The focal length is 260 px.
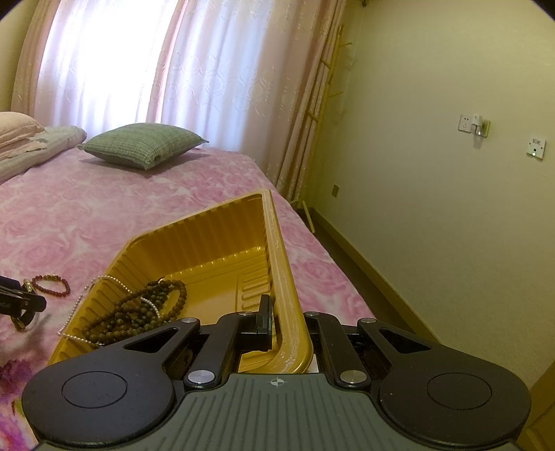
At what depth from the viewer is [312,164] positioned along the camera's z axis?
7.027ft

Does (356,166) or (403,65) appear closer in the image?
(403,65)

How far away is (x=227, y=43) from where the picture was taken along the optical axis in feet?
4.809

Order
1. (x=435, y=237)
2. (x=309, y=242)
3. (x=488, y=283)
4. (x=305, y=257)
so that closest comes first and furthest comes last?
1. (x=305, y=257)
2. (x=309, y=242)
3. (x=488, y=283)
4. (x=435, y=237)

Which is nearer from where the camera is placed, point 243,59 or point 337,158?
point 243,59

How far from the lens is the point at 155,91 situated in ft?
4.844

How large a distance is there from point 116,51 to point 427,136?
2.175 m

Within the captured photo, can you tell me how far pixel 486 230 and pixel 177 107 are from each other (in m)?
1.988

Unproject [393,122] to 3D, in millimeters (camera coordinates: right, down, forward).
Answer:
(708, -714, 1361)

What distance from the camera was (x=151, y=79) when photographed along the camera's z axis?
142.8 cm

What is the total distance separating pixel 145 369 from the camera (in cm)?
5.4

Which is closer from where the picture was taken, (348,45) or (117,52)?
(117,52)

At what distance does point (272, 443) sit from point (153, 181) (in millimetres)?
828

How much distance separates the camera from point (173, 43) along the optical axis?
52.59 inches

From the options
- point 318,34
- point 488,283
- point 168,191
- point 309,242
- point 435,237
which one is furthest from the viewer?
point 318,34

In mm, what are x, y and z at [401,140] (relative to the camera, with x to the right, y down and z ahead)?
(721, -574, 1310)

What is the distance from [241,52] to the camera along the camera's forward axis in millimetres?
1531

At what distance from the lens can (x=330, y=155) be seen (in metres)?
2.096

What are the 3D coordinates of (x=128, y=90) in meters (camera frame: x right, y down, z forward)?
(-1.101, -1.093, 1.448)

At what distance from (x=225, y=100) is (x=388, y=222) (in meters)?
1.406

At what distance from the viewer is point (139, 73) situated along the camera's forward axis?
1411 millimetres

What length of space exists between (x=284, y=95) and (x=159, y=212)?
1.646 meters

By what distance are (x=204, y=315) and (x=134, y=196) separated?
1.709 feet
